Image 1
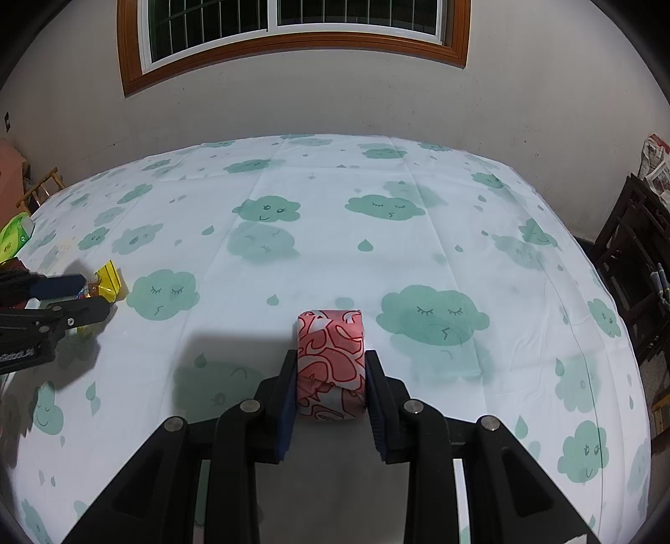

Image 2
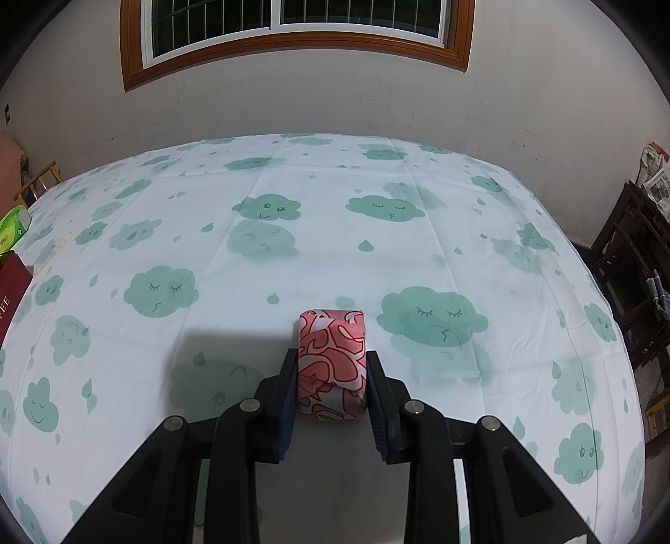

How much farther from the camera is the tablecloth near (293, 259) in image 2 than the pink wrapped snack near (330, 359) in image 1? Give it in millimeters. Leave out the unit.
74

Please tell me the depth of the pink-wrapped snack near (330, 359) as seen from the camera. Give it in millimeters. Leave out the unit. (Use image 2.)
105

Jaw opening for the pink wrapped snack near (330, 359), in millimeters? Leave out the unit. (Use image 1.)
28

